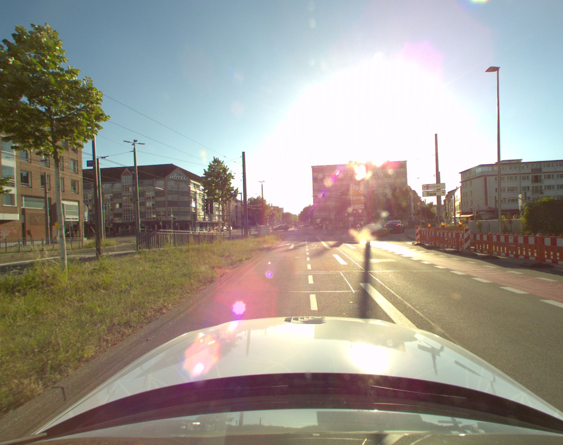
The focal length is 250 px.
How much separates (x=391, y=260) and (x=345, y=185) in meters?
69.2

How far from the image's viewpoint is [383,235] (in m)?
27.7

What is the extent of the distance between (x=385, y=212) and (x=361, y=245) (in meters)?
62.9

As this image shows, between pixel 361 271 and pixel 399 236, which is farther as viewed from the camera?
pixel 399 236

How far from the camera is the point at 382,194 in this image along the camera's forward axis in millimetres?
74105

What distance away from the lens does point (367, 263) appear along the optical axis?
9287mm

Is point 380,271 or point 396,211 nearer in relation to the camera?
point 380,271

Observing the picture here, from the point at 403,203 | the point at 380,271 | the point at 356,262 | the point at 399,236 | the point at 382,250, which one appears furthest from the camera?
the point at 403,203

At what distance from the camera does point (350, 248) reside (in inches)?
571

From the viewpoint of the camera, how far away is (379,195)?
74.3 meters

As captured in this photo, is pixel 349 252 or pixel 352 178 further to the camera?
pixel 352 178

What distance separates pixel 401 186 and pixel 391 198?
13.2 ft

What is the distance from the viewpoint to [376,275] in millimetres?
6944

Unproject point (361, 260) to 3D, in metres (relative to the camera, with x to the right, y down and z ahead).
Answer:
(3.32, 1.55, 10.06)

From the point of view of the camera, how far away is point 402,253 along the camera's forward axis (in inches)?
462

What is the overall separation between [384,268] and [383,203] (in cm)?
6452

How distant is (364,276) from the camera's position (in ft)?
22.5

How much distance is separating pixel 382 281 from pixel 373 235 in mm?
21092

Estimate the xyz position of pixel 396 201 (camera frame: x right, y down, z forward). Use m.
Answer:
(34.86, -6.44, 73.16)

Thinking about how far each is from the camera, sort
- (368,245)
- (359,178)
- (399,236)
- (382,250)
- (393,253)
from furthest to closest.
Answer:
1. (359,178)
2. (399,236)
3. (368,245)
4. (382,250)
5. (393,253)

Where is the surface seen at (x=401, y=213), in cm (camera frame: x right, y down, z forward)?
(3642, -271, 7275)

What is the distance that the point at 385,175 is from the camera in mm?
73745

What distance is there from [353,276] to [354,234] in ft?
79.4
